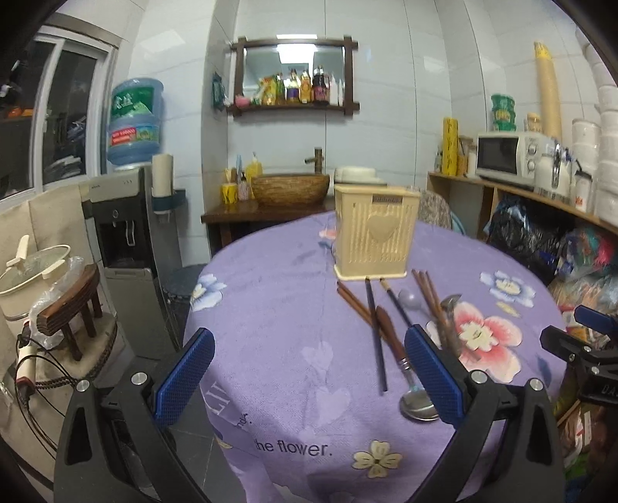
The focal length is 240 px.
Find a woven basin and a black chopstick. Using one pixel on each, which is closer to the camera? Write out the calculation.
Woven basin: at (271, 189), depth: about 98.9 cm
Black chopstick: at (367, 283), depth: about 38.8 cm
Compare the depths: 38.8 < 98.9
Closer to the camera: black chopstick
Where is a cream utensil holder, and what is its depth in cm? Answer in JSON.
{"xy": [376, 219], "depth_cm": 36.5}
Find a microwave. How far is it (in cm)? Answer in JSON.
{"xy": [503, 163], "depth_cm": 77.1}
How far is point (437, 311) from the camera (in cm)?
30.8
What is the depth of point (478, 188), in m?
1.081
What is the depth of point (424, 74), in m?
1.091
